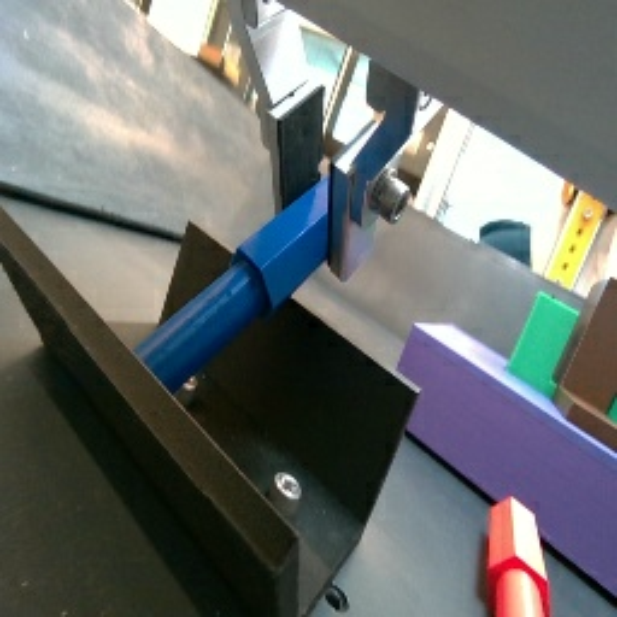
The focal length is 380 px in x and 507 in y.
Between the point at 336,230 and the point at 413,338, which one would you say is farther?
the point at 413,338

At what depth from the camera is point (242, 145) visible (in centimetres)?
53.2

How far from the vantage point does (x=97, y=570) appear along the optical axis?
8.5 centimetres

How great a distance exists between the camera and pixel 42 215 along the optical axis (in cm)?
24.9

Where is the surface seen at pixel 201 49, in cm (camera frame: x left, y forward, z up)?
(60.7, 225.6, 117.3)

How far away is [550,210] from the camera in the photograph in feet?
2.073

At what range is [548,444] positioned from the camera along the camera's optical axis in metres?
0.213

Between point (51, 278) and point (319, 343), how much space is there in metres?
0.088

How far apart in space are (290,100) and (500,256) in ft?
1.553

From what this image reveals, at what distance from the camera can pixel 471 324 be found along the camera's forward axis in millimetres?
514

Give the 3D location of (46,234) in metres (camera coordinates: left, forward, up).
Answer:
(0.156, 0.227, 0.033)

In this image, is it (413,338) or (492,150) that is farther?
(492,150)

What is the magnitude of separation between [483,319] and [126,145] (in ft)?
1.501

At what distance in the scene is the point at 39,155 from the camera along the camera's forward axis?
264mm

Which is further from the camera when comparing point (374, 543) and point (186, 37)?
point (186, 37)

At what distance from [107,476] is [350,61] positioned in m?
2.208

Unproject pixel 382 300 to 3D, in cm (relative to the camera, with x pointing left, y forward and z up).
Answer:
(-12.0, 56.4, 0.9)

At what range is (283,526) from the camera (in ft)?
0.205

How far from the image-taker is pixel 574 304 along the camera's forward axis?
0.478 meters

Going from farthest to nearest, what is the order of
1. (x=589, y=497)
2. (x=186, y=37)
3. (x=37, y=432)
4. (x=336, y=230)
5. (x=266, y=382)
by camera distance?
(x=186, y=37) > (x=589, y=497) > (x=266, y=382) > (x=336, y=230) > (x=37, y=432)

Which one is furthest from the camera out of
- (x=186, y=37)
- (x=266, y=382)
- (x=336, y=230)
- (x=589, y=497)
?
(x=186, y=37)

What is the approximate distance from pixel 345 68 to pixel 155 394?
7.234 ft

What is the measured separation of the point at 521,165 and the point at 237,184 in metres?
0.948
